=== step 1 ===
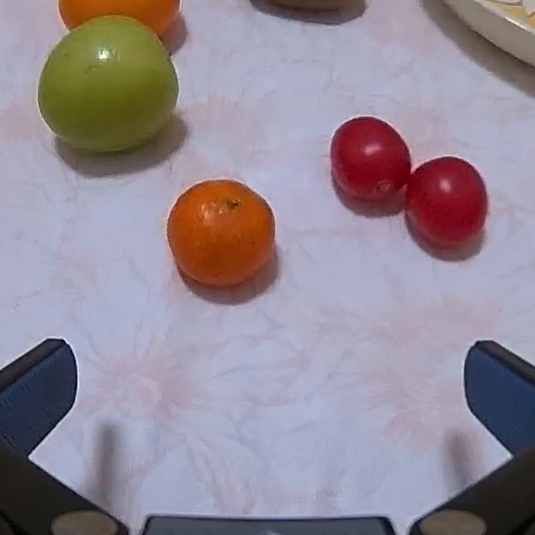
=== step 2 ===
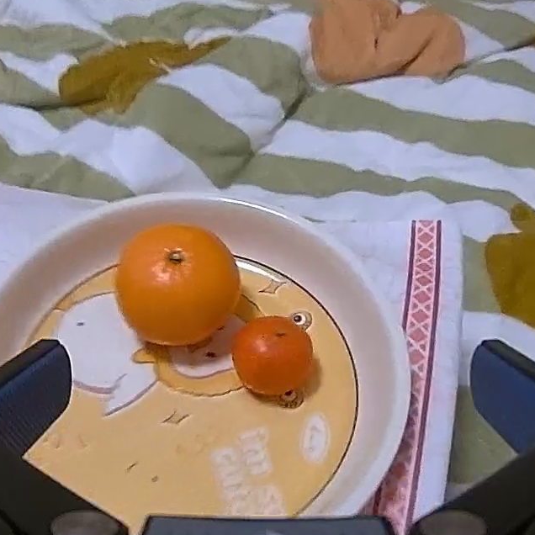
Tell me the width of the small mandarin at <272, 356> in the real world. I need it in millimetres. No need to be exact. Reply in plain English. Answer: Best guess: 38 millimetres.
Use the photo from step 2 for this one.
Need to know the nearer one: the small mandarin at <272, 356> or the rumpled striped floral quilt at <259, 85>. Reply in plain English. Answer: Going with the small mandarin.
